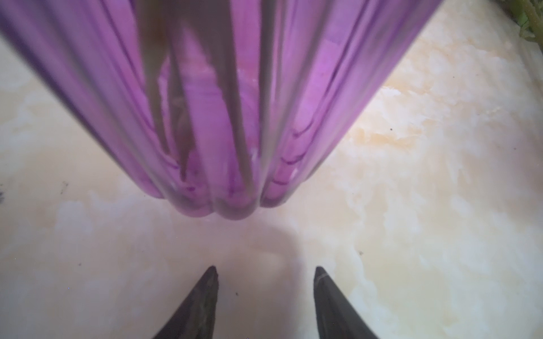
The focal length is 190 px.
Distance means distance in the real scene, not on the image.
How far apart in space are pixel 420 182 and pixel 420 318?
0.079 meters

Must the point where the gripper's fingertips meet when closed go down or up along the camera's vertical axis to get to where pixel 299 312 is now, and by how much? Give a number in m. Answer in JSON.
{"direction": "down", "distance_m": 0.020}

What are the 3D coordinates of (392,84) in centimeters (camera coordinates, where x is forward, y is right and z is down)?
(15.9, 10.8, -6.7)

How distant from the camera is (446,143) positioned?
15.0cm

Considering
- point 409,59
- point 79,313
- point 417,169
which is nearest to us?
point 79,313

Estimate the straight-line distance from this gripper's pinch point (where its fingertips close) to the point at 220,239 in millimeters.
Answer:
30

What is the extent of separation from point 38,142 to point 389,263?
0.210 meters

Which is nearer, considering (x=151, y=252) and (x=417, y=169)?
(x=151, y=252)

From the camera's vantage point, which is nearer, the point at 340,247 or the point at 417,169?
the point at 340,247

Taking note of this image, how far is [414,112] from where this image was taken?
154 mm

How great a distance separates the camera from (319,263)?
0.109 m

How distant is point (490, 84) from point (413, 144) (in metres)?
0.120

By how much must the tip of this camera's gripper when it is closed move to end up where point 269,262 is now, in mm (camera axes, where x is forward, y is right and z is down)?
(11, 4, -2)

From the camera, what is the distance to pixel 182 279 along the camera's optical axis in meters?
0.096

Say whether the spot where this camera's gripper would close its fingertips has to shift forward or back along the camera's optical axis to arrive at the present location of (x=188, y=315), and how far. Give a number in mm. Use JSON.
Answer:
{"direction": "back", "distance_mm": 29}

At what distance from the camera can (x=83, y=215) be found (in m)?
0.097

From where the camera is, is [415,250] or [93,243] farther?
[415,250]

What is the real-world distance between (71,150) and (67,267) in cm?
5.6

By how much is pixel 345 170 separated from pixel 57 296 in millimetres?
164

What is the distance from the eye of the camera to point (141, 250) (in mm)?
97

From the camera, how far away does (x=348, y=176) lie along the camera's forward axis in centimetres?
12.8

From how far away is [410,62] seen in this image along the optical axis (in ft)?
0.555

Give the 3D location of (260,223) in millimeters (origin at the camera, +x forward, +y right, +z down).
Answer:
(110, -2, 29)

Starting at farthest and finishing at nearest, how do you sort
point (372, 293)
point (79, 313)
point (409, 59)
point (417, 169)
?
point (409, 59), point (417, 169), point (372, 293), point (79, 313)

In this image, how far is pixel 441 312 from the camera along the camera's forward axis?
0.373 ft

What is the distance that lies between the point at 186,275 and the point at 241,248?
1.17 inches

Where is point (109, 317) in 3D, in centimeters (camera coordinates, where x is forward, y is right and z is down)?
(8.7, -7.1, 6.4)
